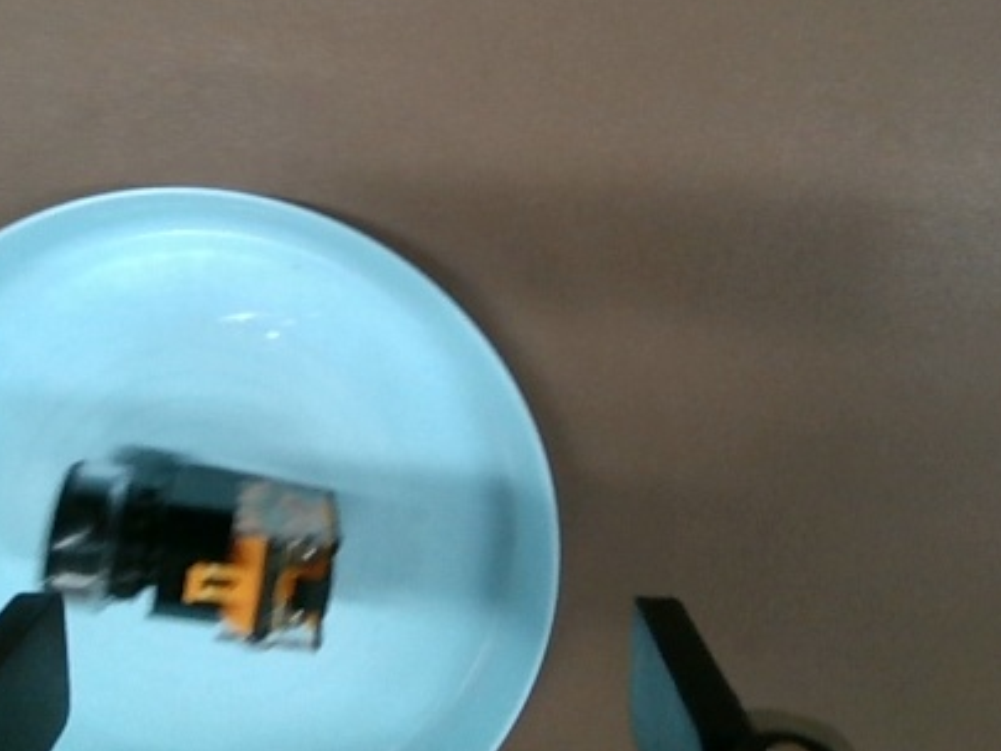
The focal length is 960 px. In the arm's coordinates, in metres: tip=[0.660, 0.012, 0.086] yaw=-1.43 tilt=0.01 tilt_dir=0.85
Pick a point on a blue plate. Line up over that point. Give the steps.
Blue plate: pixel (221, 327)
Spot straight below the gripper: (372, 498)
Offset right in the picture ≈ -0.038 m
Offset up in the picture ≈ 0.047 m
Picture right, in the arm's axes = (cos(yaw), sin(yaw)) = (cos(-1.43), sin(-1.43)) = (0.140, -0.990)
Picture up, in the arm's axes = (-sin(yaw), cos(yaw)) = (0.990, 0.140)
Move = offset right · picture right + offset up · picture up = -0.038 · (0.140, -0.990) + 0.047 · (0.990, 0.140) = (0.041, 0.044) m
New position = tip + move = (0.660, 0.012) + (0.041, 0.044) = (0.701, 0.056) m
Length of the move = √(0.041² + 0.044²) = 0.060 m
Lined up already (within 0.02 m)? 0.060 ≥ 0.02, so no
